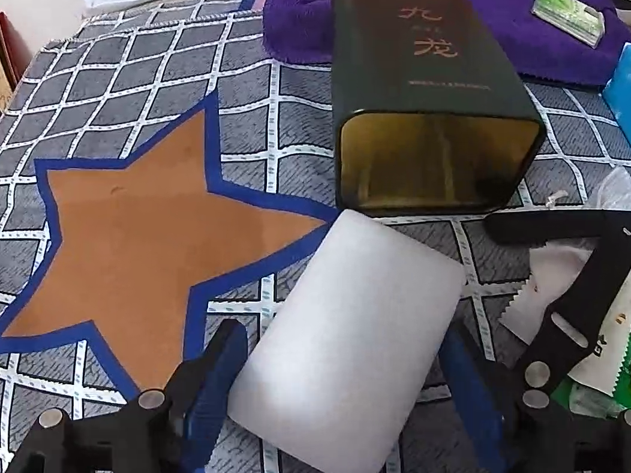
The small green pack, when compared with the dark green tin located at column 427, row 98 in the photo, sits on the right.
toward the small green pack, the camera-relative depth direction for the white foam block located at column 355, row 344: farther
In this photo, the way the white foam block located at column 355, row 344 must go, left or right, to reach the small green pack is right.
Pushing the dark green tin located at column 427, row 98 to the small green pack moves it, in depth from the camera, farther
The answer for where the white foam block located at column 355, row 344 is vertically in the image relative to the dark green tin located at column 427, row 98 is down.
The way the small green pack must go, vertically in the frame, to land at the white foam block located at column 355, row 344 is down.
